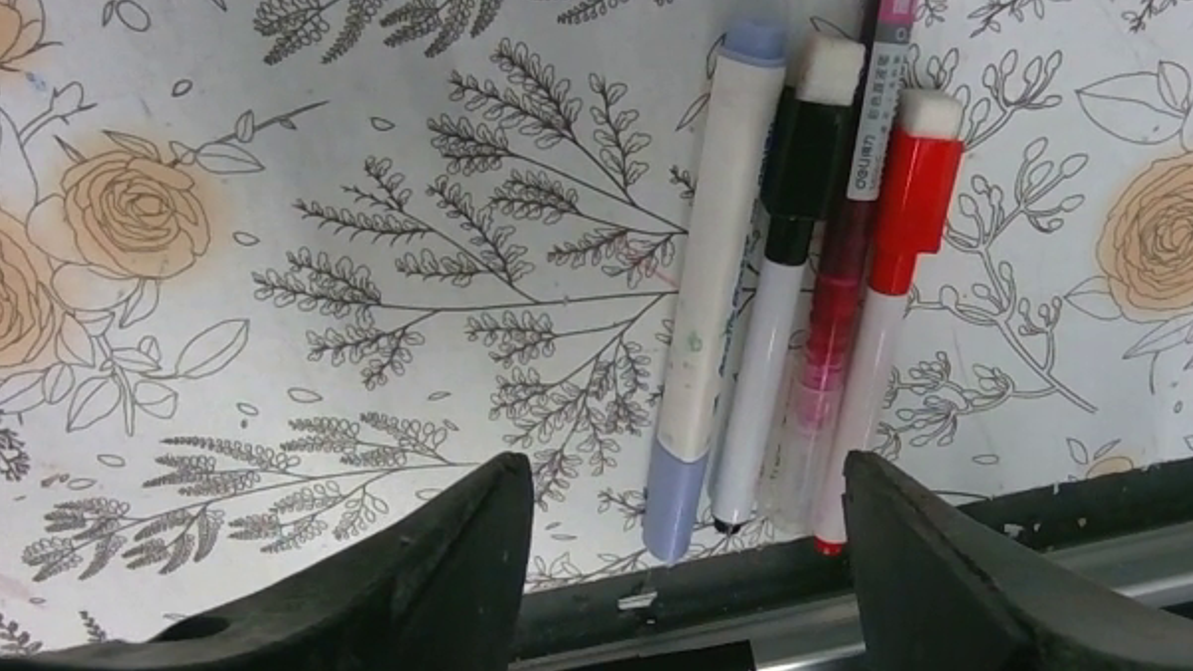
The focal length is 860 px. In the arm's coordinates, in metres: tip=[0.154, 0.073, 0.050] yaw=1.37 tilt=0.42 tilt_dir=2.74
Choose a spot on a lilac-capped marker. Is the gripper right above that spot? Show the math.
Lilac-capped marker: at (705, 348)
Where the gripper would land: (670, 366)
Error right in the image ~ 0.007 m
Error up in the image ~ 0.006 m
Image right, in the arm's axes = (cos(yaw), sin(yaw)) = (cos(1.37), sin(1.37)) = (0.199, 0.980)
Image up, in the arm's axes = (-sin(yaw), cos(yaw)) = (-0.980, 0.199)
Move = error right * image right + error up * image up = 0.007 * (0.199, 0.980) + 0.006 * (-0.980, 0.199) = (-0.004, 0.008) m
Target = tip + move = (0.154, 0.073) + (-0.004, 0.008) = (0.150, 0.081) m
Length of the move = sqrt((-0.004)**2 + 0.008**2) = 0.009 m
Lined up (within 0.02 m)? 0.009 < 0.02, so yes
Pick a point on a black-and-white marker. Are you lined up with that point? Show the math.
Black-and-white marker: at (789, 278)
Where the gripper would land: (670, 366)
Error right in the image ~ 0.025 m
Error up in the image ~ 0.019 m
Image right, in the arm's axes = (cos(yaw), sin(yaw)) = (cos(1.37), sin(1.37)) = (0.199, 0.980)
Image up, in the arm's axes = (-sin(yaw), cos(yaw)) = (-0.980, 0.199)
Move = error right * image right + error up * image up = 0.025 * (0.199, 0.980) + 0.019 * (-0.980, 0.199) = (-0.014, 0.028) m
Target = tip + move = (0.154, 0.073) + (-0.014, 0.028) = (0.140, 0.101) m
Length of the move = sqrt((-0.014)**2 + 0.028**2) = 0.031 m
Lined up (within 0.02 m)? 0.031 >= 0.02, so no
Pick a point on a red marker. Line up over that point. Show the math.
Red marker: at (888, 298)
Where the gripper would land: (670, 366)
Error right in the image ~ 0.046 m
Error up in the image ~ 0.014 m
Image right, in the arm's axes = (cos(yaw), sin(yaw)) = (cos(1.37), sin(1.37)) = (0.199, 0.980)
Image up, in the arm's axes = (-sin(yaw), cos(yaw)) = (-0.980, 0.199)
Move = error right * image right + error up * image up = 0.046 * (0.199, 0.980) + 0.014 * (-0.980, 0.199) = (-0.005, 0.048) m
Target = tip + move = (0.154, 0.073) + (-0.005, 0.048) = (0.149, 0.121) m
Length of the move = sqrt((-0.005)**2 + 0.048**2) = 0.048 m
Lined up before moving (within 0.02 m)? 0.048 >= 0.02, so no
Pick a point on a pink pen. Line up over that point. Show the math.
Pink pen: at (858, 179)
Where the gripper would land: (670, 366)
Error right in the image ~ 0.038 m
Error up in the image ~ 0.040 m
Image right, in the arm's axes = (cos(yaw), sin(yaw)) = (cos(1.37), sin(1.37)) = (0.199, 0.980)
Image up, in the arm's axes = (-sin(yaw), cos(yaw)) = (-0.980, 0.199)
Move = error right * image right + error up * image up = 0.038 * (0.199, 0.980) + 0.040 * (-0.980, 0.199) = (-0.032, 0.045) m
Target = tip + move = (0.154, 0.073) + (-0.032, 0.045) = (0.122, 0.118) m
Length of the move = sqrt((-0.032)**2 + 0.045**2) = 0.055 m
Lined up before moving (within 0.02 m)? 0.055 >= 0.02, so no
